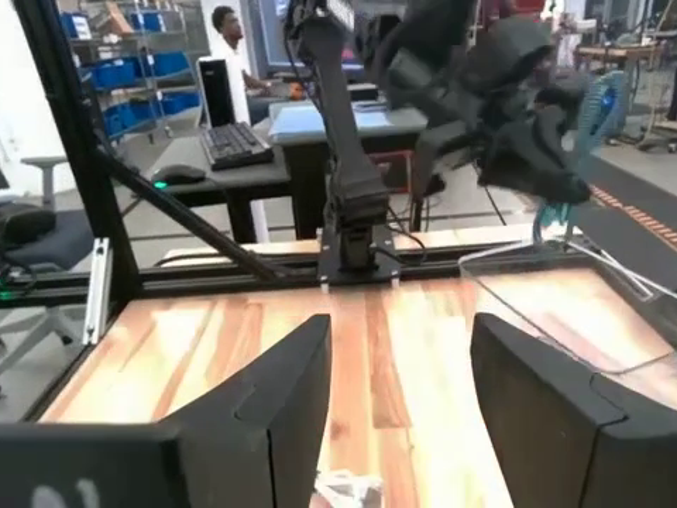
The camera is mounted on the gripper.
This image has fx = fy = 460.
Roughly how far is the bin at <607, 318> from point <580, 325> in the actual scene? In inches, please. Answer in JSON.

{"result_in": 1.6}

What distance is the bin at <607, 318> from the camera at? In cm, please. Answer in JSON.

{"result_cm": 56.8}

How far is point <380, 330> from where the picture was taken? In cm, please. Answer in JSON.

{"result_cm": 58.9}

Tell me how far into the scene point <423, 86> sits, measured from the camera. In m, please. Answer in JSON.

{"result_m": 0.392}

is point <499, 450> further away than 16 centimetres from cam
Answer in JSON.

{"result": false}

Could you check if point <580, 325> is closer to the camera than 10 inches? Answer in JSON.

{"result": false}

